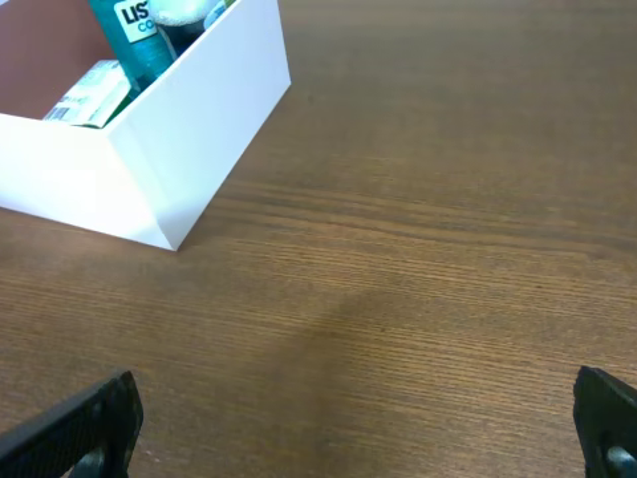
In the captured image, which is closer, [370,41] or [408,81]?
[408,81]

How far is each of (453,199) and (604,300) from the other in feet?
0.351

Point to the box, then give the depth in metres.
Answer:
[98, 158], 0.224 metres

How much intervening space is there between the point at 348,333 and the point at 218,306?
78mm

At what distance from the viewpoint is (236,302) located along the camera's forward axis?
0.255m

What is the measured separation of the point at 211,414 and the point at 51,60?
338mm

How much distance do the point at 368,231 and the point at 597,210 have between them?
14.9cm

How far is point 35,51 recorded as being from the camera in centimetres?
36.4

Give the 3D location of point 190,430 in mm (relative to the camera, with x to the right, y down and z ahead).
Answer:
(-62, 93, 212)

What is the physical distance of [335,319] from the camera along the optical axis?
0.786 ft

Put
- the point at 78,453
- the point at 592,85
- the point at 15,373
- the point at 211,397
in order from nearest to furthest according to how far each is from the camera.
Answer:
the point at 78,453, the point at 211,397, the point at 15,373, the point at 592,85

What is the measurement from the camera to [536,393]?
20.2cm

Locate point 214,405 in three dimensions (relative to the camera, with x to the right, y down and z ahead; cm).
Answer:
(-5.2, 8.3, 21.9)

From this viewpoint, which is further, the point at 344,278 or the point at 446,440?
the point at 344,278

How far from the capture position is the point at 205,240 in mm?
286

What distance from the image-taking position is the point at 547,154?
30.0 centimetres

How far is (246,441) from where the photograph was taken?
0.675ft

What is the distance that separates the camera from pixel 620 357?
0.207 metres
